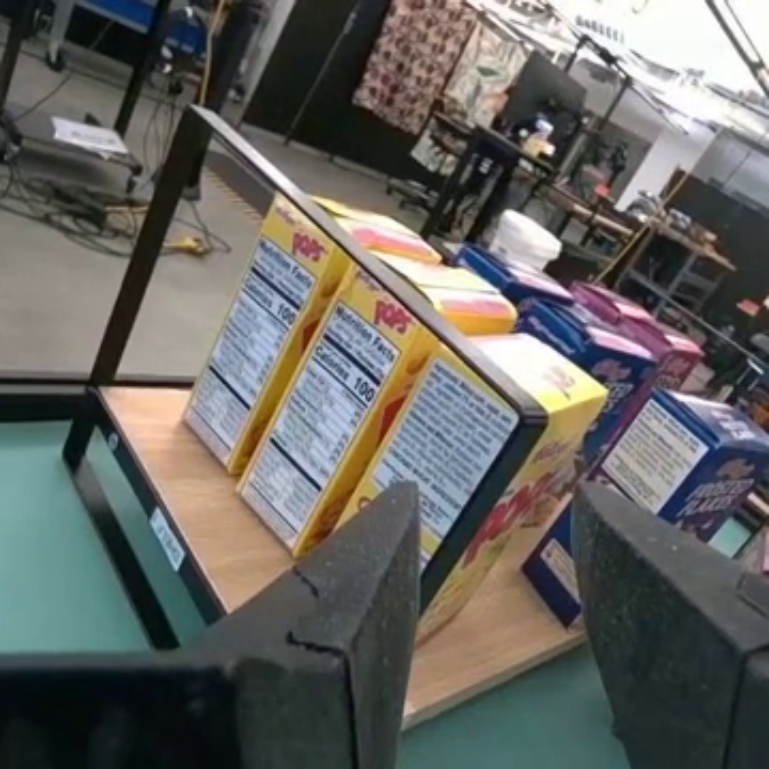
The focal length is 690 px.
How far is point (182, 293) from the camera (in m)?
2.261
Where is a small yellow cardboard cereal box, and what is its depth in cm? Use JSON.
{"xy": [370, 351], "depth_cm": 26.4}
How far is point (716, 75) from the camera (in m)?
3.976
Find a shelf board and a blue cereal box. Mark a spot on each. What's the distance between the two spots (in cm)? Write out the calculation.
Shelf board: at (503, 637), depth ≈ 33.9 cm
Blue cereal box: at (518, 278), depth ≈ 37.6 cm
Difference across the image ≈ 18.2 cm
Depth difference = 37.6 - 33.9 = 3.7 cm
Total distance = sqrt(difference across the image^2 + depth difference^2) = sqrt(18.2^2 + 3.7^2) = 18.6 cm
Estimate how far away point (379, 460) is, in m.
0.257
